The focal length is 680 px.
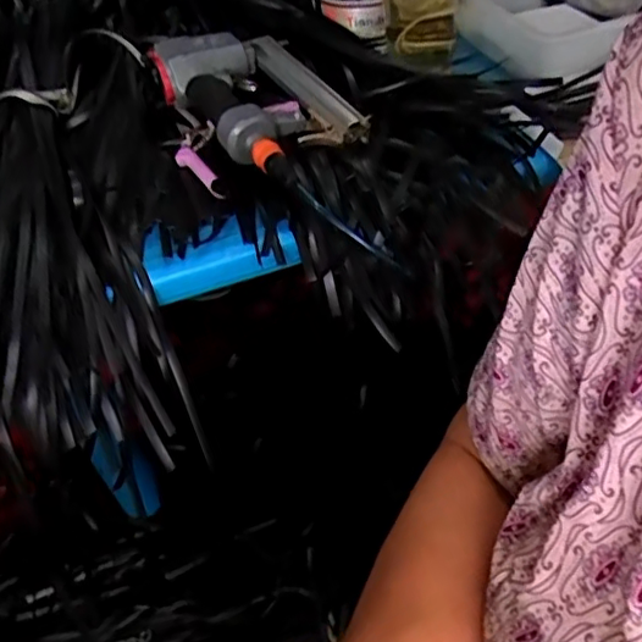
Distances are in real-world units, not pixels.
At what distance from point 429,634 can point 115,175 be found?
0.553m

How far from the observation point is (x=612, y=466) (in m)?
0.225

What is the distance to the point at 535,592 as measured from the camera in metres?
0.253

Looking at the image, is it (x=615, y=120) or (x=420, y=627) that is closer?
(x=615, y=120)

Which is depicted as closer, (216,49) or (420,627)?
(420,627)

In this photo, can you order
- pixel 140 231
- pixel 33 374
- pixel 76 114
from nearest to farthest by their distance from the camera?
pixel 33 374 < pixel 140 231 < pixel 76 114

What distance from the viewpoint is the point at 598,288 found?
23.9 cm

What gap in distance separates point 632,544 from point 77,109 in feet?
2.327

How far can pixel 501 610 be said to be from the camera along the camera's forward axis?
273 mm

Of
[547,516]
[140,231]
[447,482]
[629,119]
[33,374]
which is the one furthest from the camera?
[140,231]

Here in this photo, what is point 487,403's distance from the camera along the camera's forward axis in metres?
0.340

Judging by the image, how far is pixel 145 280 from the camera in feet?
2.016

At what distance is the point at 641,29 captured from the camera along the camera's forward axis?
0.218 m

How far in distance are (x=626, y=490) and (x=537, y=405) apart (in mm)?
70

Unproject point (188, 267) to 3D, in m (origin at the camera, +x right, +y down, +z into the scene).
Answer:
(-0.120, -0.048, 0.620)

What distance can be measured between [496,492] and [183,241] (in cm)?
38.3

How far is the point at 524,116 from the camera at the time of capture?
2.250 feet

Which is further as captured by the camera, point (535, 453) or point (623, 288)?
point (535, 453)

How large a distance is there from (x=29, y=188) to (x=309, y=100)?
289mm

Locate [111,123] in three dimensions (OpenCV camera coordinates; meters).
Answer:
(-0.230, -0.217, 0.753)

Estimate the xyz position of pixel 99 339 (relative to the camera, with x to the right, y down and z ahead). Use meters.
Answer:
(-0.189, 0.016, 0.583)

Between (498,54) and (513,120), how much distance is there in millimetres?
218

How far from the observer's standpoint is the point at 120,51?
0.773 metres
